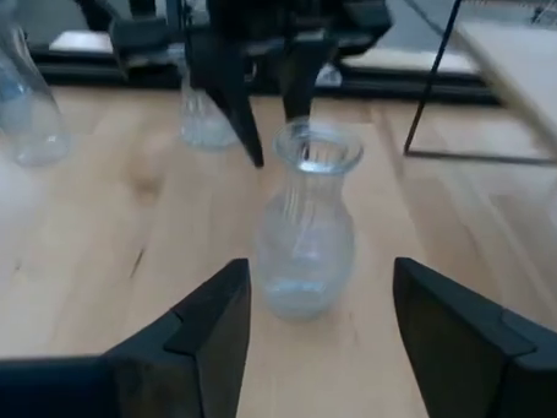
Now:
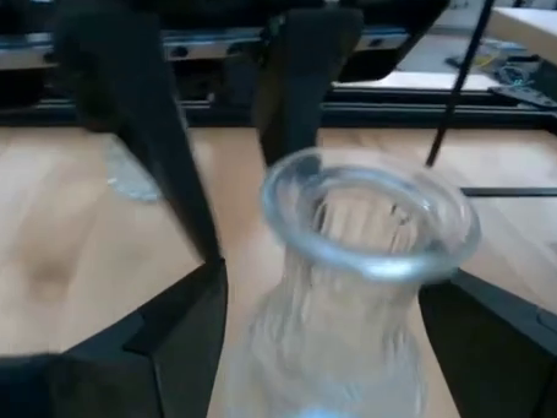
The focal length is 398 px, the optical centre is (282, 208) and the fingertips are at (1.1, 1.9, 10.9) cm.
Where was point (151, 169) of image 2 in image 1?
[230, 117]
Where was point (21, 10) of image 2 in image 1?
[171, 36]
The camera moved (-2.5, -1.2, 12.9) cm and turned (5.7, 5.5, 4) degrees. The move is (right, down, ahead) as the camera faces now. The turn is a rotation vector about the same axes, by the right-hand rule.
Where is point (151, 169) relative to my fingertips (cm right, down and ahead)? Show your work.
In image 1: (230, 117)
Lens distortion: too large to triangulate
Depth by eye ≈ 12.5 cm
Right of the camera = (x - centre x) × depth / focal length = (151 - 282) × 12.5 / 398 = -4.1 cm
Down from the camera = (y - centre y) × depth / focal length = (169 - 208) × 12.5 / 398 = -1.2 cm
Offset = (right, down, depth) - fingertips = (-4.1, -1.2, 12.5) - (1.1, 1.9, 10.9) = (-5.2, -3.1, 1.6) cm
If I closed now, would that point be between the fingertips? no
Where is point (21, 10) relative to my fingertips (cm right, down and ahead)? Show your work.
In image 1: (171, 36)
Lens distortion: small
Corrected for the turn = (171, 36) rotated by (-5.7, -5.5, -4) degrees = (123, 86)
Disparity in x = 123 - 21 = 102 px
Pixels from centre = 123 - 282 = -159 px
Depth = (focal length × move right - pixels from centre × move ahead) / disparity = (398 × (-2.5) - (-159) × 12.9) / 102 = (-995 - (-2051.1)) / 102 = 1056.1 / 102 = 10.4 cm
Right of the camera = (x - centre x) × depth / focal length = (21 - 282) × 10.4 / 398 = -6.8 cm
Down from the camera = (y - centre y) × depth / focal length = (10 - 208) × 10.4 / 398 = -5.2 cm
Offset = (right, down, depth) - fingertips = (-6.8, -5.2, 10.4) - (1.1, 1.9, 10.9) = (-7.9, -7.1, -0.5) cm
If I closed now, would that point be between the fingertips? no
